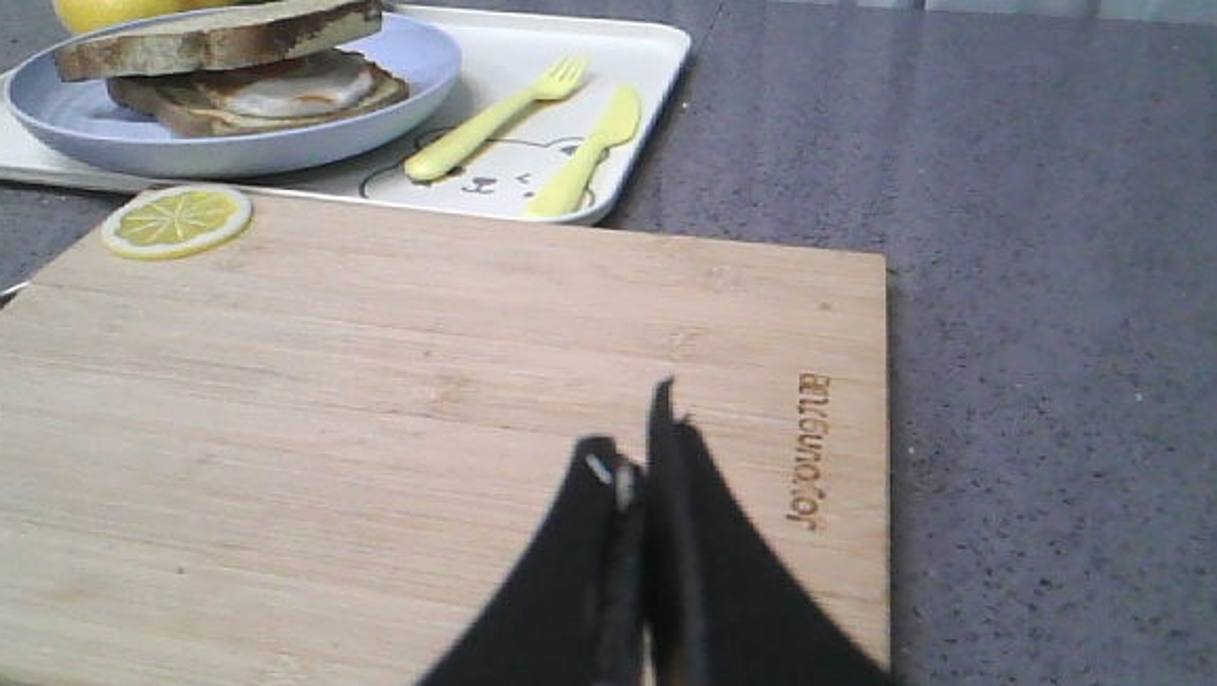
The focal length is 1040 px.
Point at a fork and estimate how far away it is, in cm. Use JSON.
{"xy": [429, 165], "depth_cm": 51.0}
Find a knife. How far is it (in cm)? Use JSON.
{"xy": [559, 197], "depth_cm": 48.3}
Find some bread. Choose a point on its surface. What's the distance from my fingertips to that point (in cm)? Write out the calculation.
Where the fingertips would meet: pixel (648, 512), depth ≈ 11.7 cm
Bread: pixel (275, 30), depth ≈ 48.6 cm
Ahead = object depth - fingertip depth = 48.6 - 11.7 = 36.9 cm
Right of the fingertips ≈ -16.5 cm
Down from the fingertips ≈ -12.3 cm
Straight-line distance = sqrt(ahead^2 + right^2 + down^2) = sqrt(36.9^2 + (-16.5)^2 + (-12.3)^2) = 42.3 cm
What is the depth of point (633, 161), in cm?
51.0
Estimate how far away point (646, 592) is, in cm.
9.5
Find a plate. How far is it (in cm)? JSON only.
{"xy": [76, 134], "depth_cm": 47.6}
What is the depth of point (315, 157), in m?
0.491
